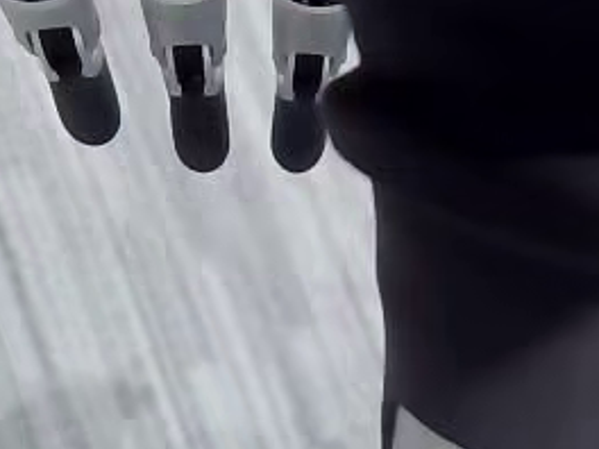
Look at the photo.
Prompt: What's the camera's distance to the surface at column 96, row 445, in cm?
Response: Roughly 54.7cm.

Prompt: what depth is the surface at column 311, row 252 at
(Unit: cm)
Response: That's 65.6cm.

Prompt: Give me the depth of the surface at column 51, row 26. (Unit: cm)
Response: Approximately 14.0cm.

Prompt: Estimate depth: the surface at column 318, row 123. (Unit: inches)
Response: 6.0in from the camera.

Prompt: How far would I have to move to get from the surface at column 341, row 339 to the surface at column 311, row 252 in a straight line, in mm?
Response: Approximately 87mm.

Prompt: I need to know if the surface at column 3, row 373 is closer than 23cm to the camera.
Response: nope

